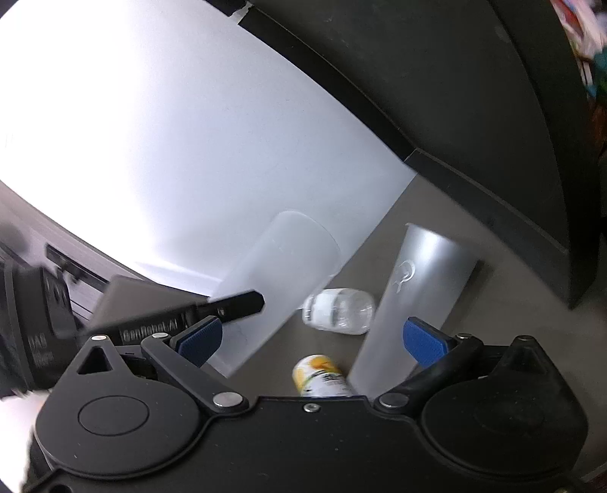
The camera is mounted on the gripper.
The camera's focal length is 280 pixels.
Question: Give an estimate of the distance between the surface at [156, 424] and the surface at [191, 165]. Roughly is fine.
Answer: That's roughly 40 cm.

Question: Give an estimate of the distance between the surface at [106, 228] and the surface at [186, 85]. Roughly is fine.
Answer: That's roughly 28 cm.

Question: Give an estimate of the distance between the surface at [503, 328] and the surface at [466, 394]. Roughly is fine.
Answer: That's roughly 19 cm.

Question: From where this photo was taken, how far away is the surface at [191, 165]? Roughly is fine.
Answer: Its depth is about 38 cm.

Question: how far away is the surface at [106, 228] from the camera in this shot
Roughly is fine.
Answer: The surface at [106, 228] sits about 39 cm away.

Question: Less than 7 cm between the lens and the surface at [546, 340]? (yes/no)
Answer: no

